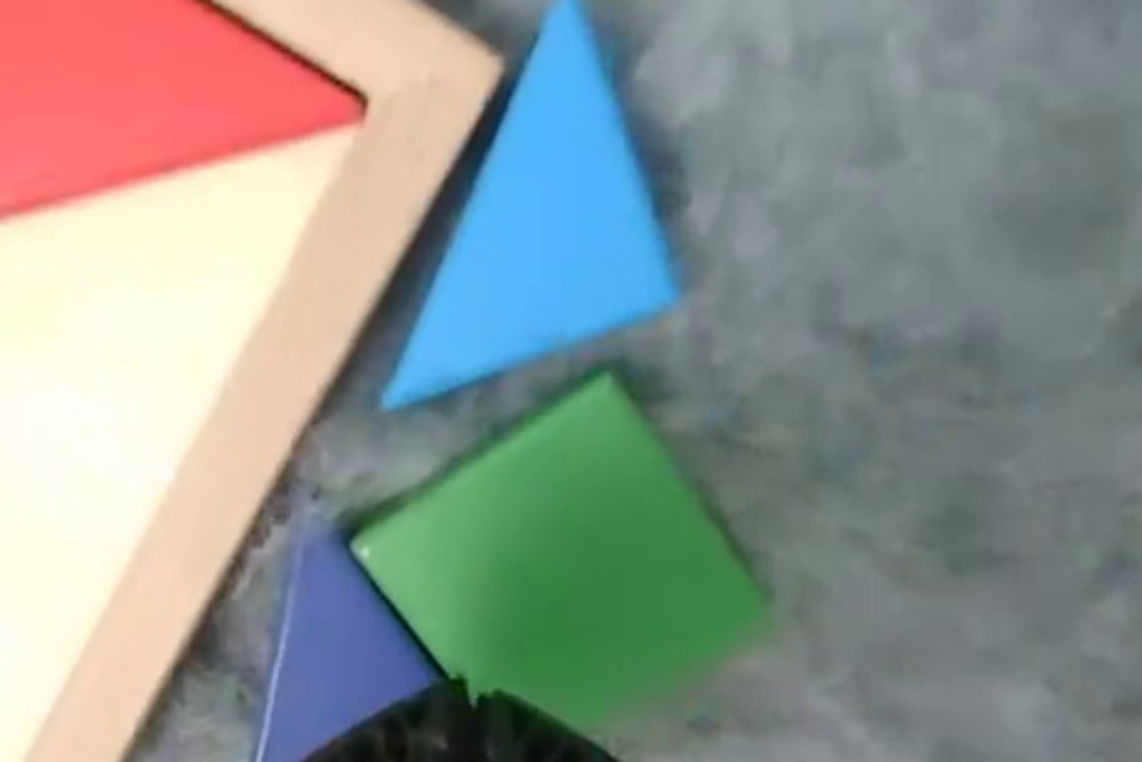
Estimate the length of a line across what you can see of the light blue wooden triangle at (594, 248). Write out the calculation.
Real size ~ 2.3 cm
Opposite edges: (470, 193), (678, 285)
Apparent size = sqrt((678 - 470)**2 + (285 - 193)**2) = 227 px
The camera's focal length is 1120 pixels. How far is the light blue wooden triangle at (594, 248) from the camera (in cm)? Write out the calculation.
Distance = focal length * real size / apparent size = 1120 * 2.3 / 227 = 11.3 cm
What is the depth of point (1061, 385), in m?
0.122
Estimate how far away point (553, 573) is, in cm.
12.5
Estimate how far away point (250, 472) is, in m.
0.122
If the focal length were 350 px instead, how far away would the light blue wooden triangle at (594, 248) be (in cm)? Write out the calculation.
Distance = focal length * real size / apparent size = 350 * 2.3 / 227 = 3.5 cm
